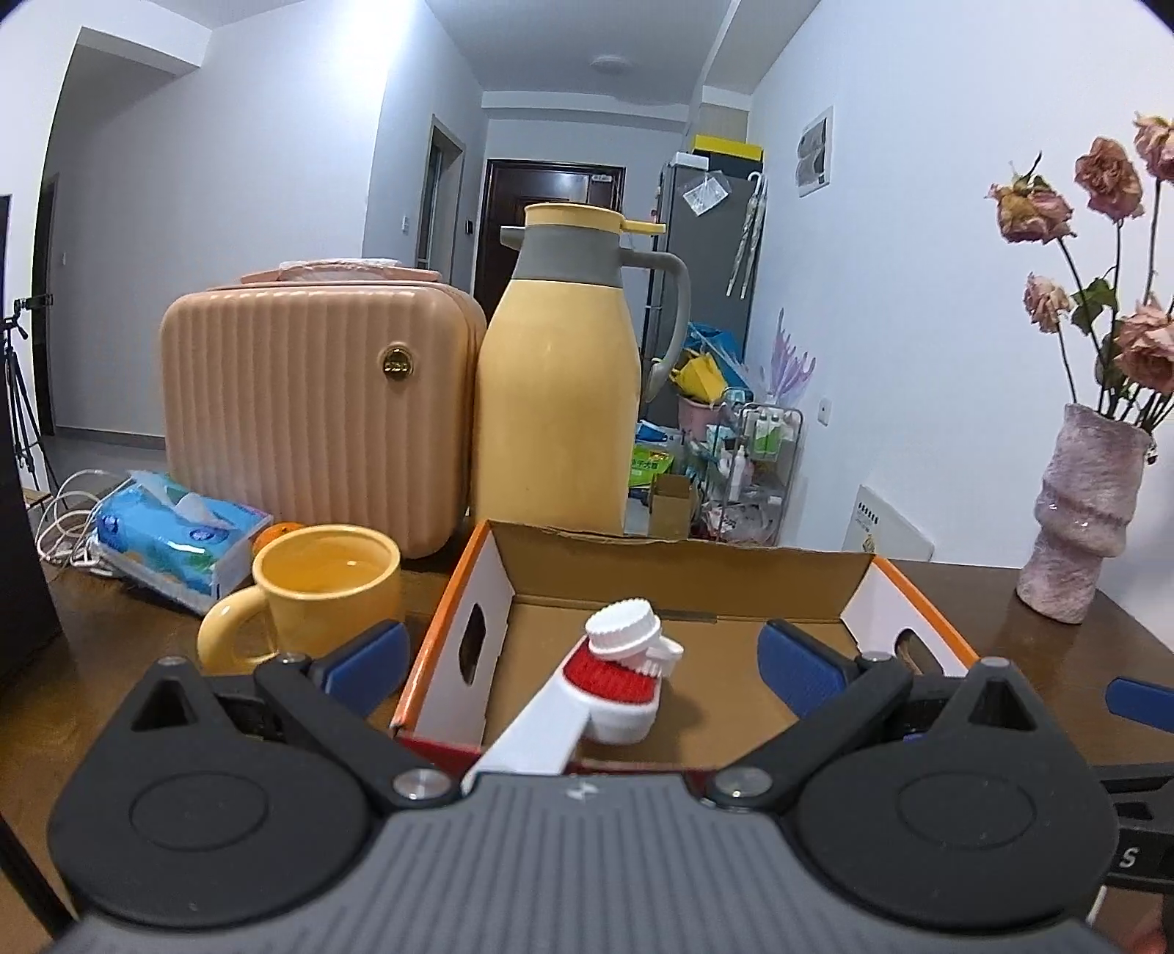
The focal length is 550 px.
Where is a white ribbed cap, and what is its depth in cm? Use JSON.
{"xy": [621, 627], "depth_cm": 27.4}
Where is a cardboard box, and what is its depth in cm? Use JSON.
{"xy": [674, 498], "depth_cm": 215.1}
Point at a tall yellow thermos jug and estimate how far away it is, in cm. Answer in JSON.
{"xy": [556, 412], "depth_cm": 41.3}
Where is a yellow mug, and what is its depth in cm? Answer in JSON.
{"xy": [348, 597], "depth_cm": 28.0}
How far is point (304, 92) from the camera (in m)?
2.003
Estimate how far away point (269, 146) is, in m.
2.100
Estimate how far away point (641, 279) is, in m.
4.146
